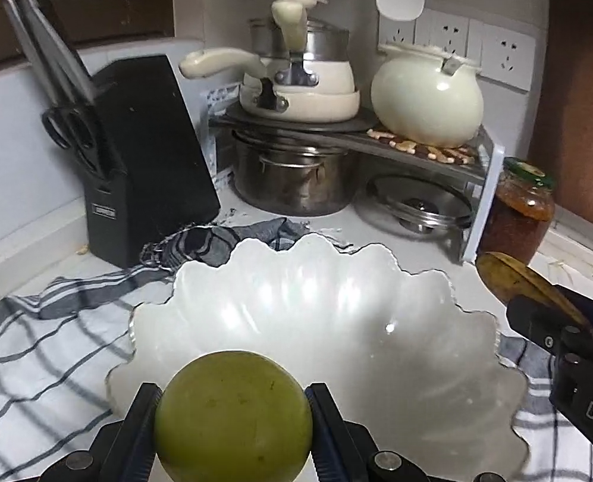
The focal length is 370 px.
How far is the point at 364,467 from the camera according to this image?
0.069 meters

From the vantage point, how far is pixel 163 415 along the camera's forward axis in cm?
8.4

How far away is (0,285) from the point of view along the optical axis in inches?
12.40

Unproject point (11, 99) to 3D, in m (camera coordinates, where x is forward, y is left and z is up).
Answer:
(0.286, 0.294, 0.171)

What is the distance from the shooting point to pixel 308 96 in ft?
1.489

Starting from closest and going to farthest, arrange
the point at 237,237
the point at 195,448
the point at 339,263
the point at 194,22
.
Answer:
the point at 195,448
the point at 339,263
the point at 237,237
the point at 194,22

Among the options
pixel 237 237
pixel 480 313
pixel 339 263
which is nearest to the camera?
pixel 480 313

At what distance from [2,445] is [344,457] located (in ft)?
0.917

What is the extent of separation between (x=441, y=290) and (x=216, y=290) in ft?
0.639

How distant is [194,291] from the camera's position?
0.284 m

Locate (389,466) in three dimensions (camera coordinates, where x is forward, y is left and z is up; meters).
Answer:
(0.068, -0.023, -0.048)

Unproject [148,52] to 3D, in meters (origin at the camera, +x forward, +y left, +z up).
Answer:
(0.449, 0.196, 0.282)

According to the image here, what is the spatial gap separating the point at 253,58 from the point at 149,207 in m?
0.208

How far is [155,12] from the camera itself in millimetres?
485

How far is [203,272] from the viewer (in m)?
0.294

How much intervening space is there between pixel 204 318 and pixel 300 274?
9.6 centimetres

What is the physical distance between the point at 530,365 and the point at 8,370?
0.504 m

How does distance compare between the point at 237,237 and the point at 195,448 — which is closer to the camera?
the point at 195,448

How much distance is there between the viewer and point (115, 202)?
0.355 metres

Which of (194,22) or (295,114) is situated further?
(194,22)

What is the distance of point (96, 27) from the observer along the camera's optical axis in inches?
16.02

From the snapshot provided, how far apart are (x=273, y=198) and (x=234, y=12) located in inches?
13.27

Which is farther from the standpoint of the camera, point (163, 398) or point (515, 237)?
point (515, 237)
